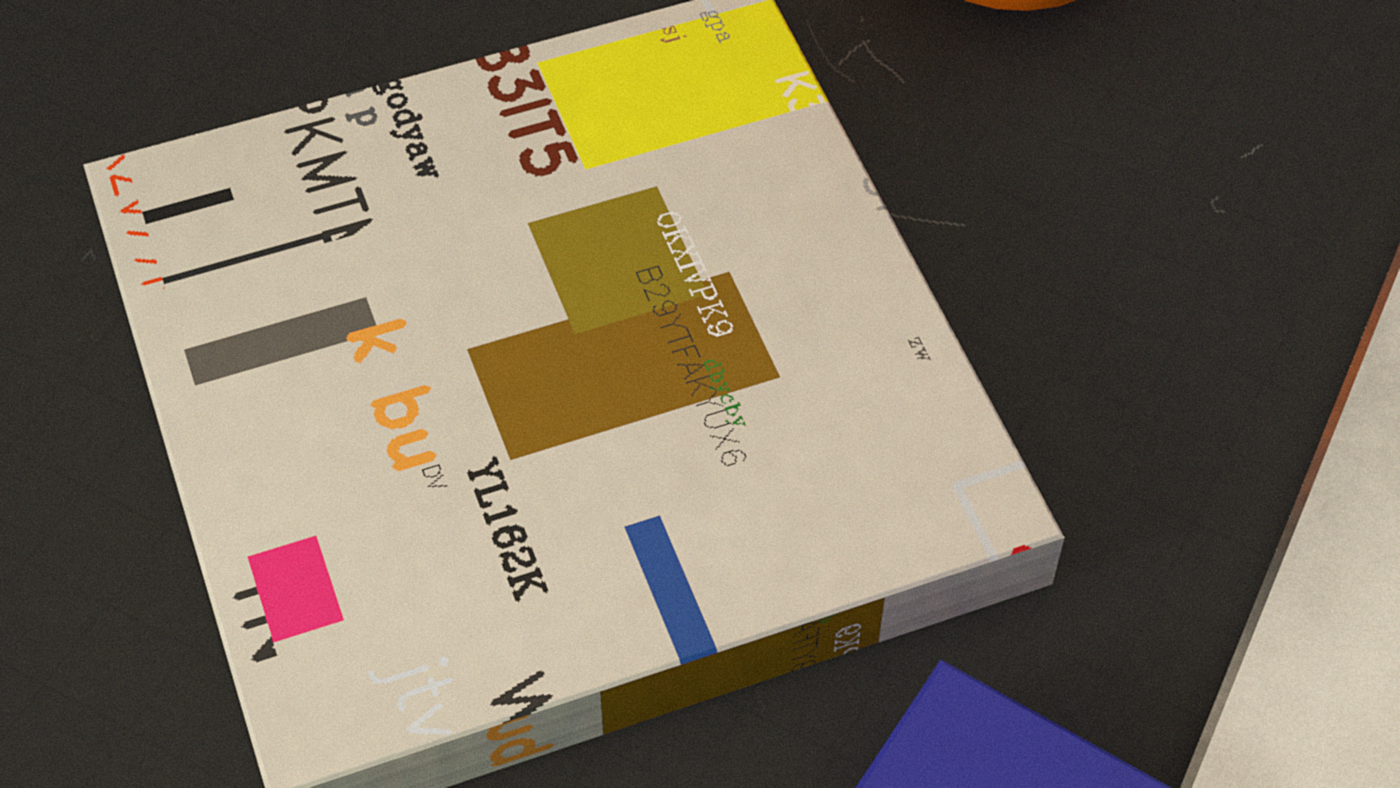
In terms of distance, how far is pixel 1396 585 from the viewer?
1.536ft

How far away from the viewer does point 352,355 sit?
0.489m

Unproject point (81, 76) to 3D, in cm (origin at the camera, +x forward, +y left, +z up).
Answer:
(56.1, 15.0, 7.7)

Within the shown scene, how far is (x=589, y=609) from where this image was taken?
0.455 metres

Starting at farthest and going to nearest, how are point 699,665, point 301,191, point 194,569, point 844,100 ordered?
point 844,100, point 301,191, point 194,569, point 699,665

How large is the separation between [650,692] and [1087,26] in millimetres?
218

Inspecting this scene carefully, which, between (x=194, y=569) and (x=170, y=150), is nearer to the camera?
(x=194, y=569)

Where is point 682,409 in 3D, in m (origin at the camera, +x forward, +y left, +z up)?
(0.482, 0.004, -0.003)

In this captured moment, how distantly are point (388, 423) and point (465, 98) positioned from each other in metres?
0.090

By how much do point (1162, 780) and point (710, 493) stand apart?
10.6 centimetres

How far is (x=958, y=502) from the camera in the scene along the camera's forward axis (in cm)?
46.9

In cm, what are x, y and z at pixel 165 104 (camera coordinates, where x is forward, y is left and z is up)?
(55.6, 12.8, 7.0)

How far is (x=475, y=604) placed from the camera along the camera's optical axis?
0.455m

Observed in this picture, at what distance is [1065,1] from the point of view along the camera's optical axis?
556 millimetres

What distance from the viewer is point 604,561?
0.461 meters

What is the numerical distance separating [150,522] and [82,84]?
12.8cm

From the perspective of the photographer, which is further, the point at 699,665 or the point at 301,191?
the point at 301,191

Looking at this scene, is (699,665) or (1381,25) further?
(1381,25)

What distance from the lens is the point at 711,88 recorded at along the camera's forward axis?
53.3cm

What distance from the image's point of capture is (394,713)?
0.442 meters

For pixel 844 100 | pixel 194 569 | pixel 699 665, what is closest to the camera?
pixel 699 665

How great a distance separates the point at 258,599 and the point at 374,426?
4.5 centimetres

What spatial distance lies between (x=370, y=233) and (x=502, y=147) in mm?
37
